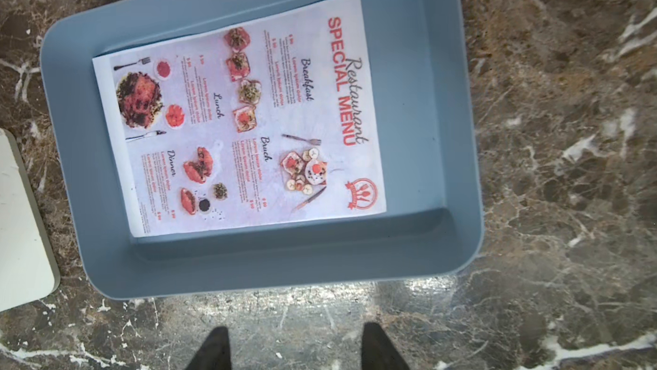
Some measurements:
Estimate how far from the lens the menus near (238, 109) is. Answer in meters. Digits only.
0.233
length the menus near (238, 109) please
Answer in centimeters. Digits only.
20.8
